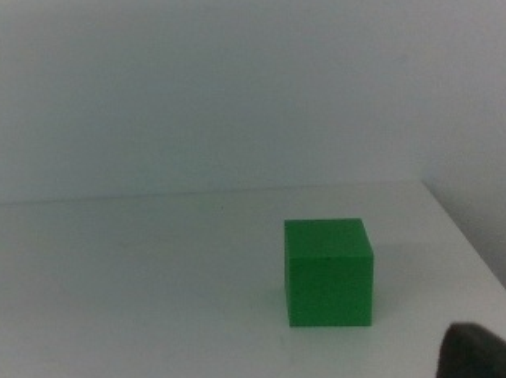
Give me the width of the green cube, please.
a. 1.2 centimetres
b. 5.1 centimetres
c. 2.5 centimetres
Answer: b.
